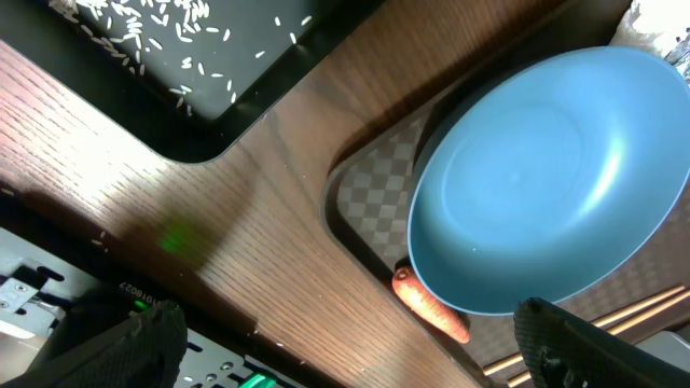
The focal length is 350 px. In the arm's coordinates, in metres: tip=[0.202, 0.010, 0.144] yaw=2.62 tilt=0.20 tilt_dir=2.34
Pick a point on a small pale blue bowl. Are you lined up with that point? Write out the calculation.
Small pale blue bowl: pixel (552, 179)
Going straight down, the gripper lands at: (301, 132)
Offset right in the picture ~ 0.194 m
Offset up in the picture ~ -0.044 m
Picture right, in the arm's axes = (cos(yaw), sin(yaw)) = (cos(2.62), sin(2.62)) = (-0.867, 0.498)
Picture up, in the arm's axes = (-sin(yaw), cos(yaw)) = (-0.498, -0.867)
Move = offset right * picture right + offset up * picture up = 0.194 * (-0.867, 0.498) + (-0.044) * (-0.498, -0.867) = (-0.146, 0.135) m
New position = tip + move = (0.202, 0.010) + (-0.146, 0.135) = (0.056, 0.145) m
Length of the move = sqrt((-0.146)**2 + 0.135**2) = 0.199 m
Lined up (within 0.02 m)? 0.199 >= 0.02, so no
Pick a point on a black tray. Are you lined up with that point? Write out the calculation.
Black tray: pixel (190, 139)
Going straight down, the gripper lands at: (301, 132)
Offset right in the picture ~ -0.064 m
Offset up in the picture ~ 0.006 m
Picture right, in the arm's axes = (cos(yaw), sin(yaw)) = (cos(2.62), sin(2.62)) = (-0.867, 0.498)
Picture up, in the arm's axes = (-sin(yaw), cos(yaw)) = (-0.498, -0.867)
Move = offset right * picture right + offset up * picture up = -0.064 * (-0.867, 0.498) + 0.006 * (-0.498, -0.867) = (0.053, -0.037) m
New position = tip + move = (0.202, 0.010) + (0.053, -0.037) = (0.255, -0.027) m
Length of the move = sqrt(0.053**2 + (-0.037)**2) = 0.065 m
Lined up (within 0.02 m)? 0.065 >= 0.02, so no
